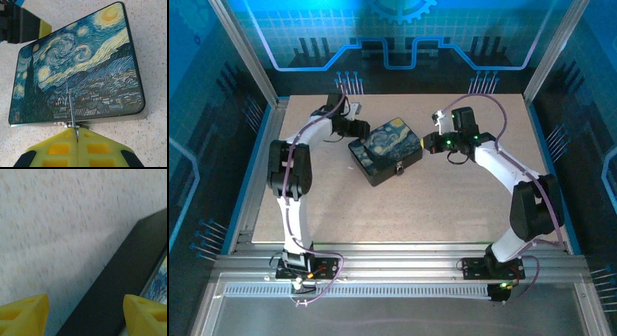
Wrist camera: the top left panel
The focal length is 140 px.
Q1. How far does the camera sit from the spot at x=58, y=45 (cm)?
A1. 25.3cm.

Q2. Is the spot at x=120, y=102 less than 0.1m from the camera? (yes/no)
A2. No.

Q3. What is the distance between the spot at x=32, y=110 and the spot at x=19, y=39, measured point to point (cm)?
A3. 13.3cm.

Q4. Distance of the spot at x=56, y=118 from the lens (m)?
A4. 0.203m.

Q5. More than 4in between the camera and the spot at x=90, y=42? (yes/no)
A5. Yes.

